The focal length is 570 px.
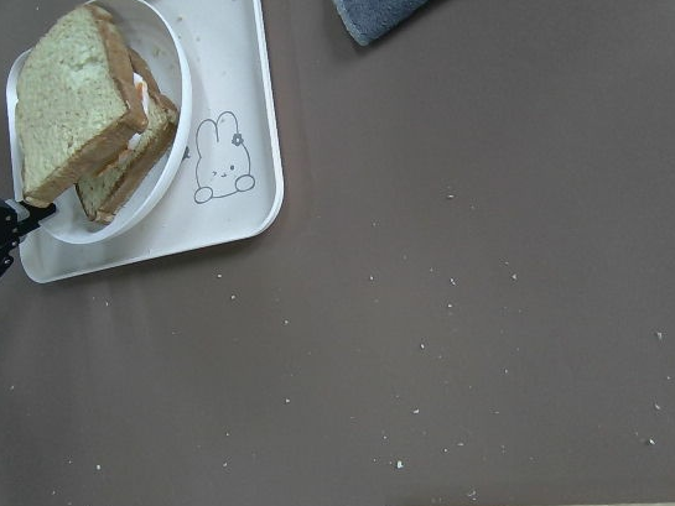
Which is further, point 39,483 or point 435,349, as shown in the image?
point 39,483

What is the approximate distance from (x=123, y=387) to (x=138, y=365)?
27mm

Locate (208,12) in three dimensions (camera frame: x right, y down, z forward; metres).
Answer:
(-0.098, -0.183, 0.437)

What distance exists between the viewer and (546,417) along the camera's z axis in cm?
31.3

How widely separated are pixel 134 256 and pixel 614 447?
0.367 metres

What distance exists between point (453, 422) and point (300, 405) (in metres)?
0.109

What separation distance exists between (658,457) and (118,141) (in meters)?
0.390

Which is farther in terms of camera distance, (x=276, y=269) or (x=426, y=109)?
(x=276, y=269)

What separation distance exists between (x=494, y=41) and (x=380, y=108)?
7.8 centimetres

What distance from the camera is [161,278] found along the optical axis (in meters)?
0.462

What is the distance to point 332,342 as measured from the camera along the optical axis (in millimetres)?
381

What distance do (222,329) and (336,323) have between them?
100 mm

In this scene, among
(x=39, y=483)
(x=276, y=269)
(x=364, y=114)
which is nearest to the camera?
(x=364, y=114)

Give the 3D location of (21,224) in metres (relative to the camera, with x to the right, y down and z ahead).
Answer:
(-0.247, -0.022, 0.445)

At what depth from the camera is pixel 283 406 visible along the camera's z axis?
401mm

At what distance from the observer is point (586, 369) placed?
30.3 cm

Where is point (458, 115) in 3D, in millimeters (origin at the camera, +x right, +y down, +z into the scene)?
(72, -81, 340)

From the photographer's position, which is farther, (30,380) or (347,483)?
(30,380)

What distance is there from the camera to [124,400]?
0.483 meters

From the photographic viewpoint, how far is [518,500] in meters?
0.320

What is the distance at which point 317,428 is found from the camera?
1.268 ft

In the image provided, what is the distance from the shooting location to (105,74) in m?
0.416

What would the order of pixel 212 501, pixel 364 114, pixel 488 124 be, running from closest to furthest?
1. pixel 488 124
2. pixel 364 114
3. pixel 212 501
